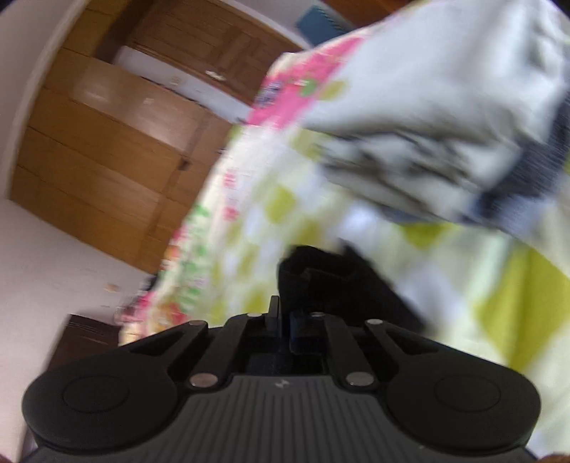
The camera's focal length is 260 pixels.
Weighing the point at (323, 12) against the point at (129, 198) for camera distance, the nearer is the point at (323, 12).
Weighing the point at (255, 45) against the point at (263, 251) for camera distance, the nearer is the point at (263, 251).
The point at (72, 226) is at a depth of 2.0m.
